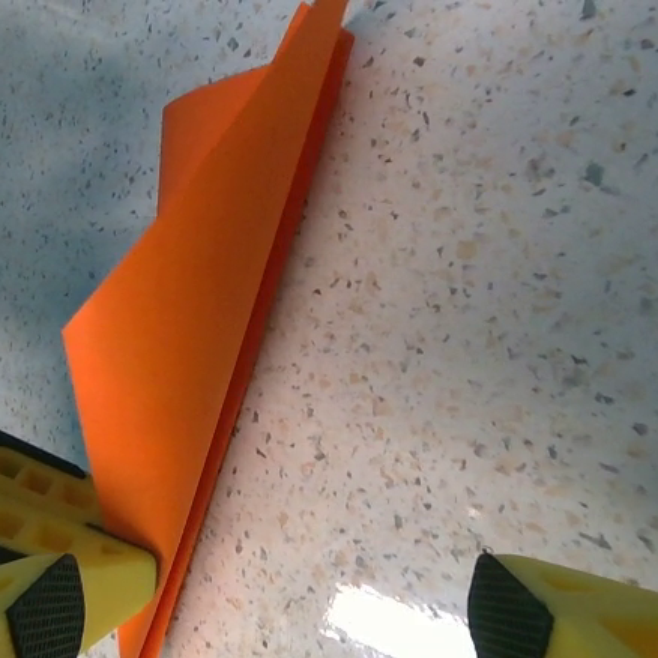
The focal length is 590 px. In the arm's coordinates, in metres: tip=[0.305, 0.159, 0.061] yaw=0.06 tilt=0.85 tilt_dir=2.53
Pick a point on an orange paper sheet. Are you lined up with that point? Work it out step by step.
Orange paper sheet: at (162, 344)
Spot straight below the gripper: (430, 522)
Offset right in the picture ~ -0.049 m
Offset up in the picture ~ 0.042 m
Picture right, in the arm's axes = (cos(yaw), sin(yaw)) = (cos(0.06), sin(0.06)) = (0.998, 0.060)
Picture up, in the arm's axes = (-sin(yaw), cos(yaw)) = (-0.060, 0.998)
Move = offset right * picture right + offset up * picture up = -0.049 * (0.998, 0.060) + 0.042 * (-0.060, 0.998) = (-0.051, 0.039) m
New position = tip + move = (0.305, 0.159) + (-0.051, 0.039) = (0.254, 0.198) m
Length of the move = sqrt((-0.051)**2 + 0.039**2) = 0.064 m
Lined up (within 0.02 m)? 0.064 >= 0.02, so no
